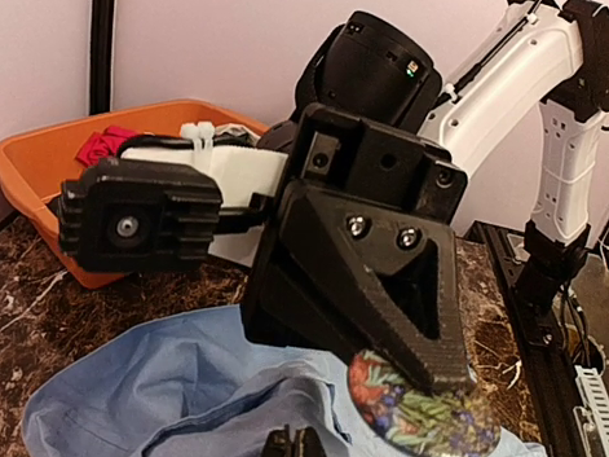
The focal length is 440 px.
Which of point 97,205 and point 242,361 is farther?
point 242,361

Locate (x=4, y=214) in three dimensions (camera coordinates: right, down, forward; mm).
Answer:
(-441, -17, 550)

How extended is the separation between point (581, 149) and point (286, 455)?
0.425m

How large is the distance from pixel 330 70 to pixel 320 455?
0.200 meters

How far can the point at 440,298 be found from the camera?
0.135m

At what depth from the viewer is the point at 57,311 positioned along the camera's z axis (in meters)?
0.425

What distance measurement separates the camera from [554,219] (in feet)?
1.546

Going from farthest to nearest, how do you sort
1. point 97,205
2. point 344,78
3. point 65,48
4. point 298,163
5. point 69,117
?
1. point 69,117
2. point 65,48
3. point 344,78
4. point 298,163
5. point 97,205

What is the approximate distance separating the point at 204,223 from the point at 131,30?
70.2 cm

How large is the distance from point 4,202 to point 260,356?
45.4cm

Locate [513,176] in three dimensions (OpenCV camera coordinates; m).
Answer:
(0.381, -0.091, 0.741)

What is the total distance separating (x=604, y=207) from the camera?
0.730m

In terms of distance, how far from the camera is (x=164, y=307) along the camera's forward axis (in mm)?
469

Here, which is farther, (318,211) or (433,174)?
(433,174)

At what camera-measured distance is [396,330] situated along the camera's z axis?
11.5cm

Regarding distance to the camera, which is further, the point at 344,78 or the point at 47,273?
the point at 47,273

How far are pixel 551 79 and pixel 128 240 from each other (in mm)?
315

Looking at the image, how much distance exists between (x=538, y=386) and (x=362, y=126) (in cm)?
45.6

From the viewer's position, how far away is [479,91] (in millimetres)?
283

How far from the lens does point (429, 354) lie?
112 mm

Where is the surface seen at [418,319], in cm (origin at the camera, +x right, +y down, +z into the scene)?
(3.8, 3.0, 14.4)

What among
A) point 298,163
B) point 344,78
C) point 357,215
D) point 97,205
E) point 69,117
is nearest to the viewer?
point 97,205

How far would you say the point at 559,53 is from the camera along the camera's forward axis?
0.281 metres
